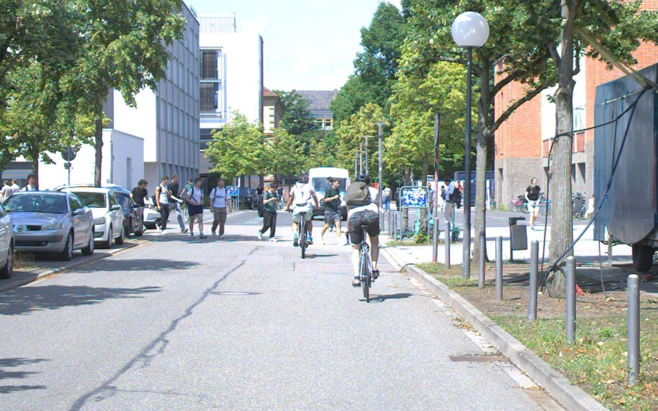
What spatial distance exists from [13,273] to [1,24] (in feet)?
14.0

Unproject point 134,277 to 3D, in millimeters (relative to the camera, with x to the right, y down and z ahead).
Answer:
(-3266, 1201, 25962)

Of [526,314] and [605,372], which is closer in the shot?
[605,372]

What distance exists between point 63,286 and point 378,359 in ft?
35.2

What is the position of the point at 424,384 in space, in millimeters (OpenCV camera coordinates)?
(742, 1377, 11901)

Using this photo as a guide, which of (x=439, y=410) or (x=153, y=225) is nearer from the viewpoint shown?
(x=439, y=410)

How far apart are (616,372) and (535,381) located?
117 centimetres

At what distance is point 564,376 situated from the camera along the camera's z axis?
460 inches

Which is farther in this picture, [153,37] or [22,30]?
[153,37]

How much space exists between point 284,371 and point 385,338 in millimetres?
2980

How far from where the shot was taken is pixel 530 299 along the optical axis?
18885mm

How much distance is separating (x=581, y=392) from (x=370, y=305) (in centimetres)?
919

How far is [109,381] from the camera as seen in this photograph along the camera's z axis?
11931 millimetres

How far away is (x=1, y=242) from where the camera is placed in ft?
75.8

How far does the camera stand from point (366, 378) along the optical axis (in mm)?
12363

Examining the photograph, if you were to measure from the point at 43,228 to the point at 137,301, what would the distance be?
7.57 meters

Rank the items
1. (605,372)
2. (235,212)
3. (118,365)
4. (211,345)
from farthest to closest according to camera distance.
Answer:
(235,212)
(211,345)
(118,365)
(605,372)

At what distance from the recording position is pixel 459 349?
14.6 m

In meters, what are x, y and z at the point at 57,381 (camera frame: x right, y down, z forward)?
(-2.12, 1.37, 12.04)

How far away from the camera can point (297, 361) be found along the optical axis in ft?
44.4

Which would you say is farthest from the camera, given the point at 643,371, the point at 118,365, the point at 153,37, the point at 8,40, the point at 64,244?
the point at 153,37

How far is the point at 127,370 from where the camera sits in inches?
502

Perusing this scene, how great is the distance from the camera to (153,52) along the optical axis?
4102 cm
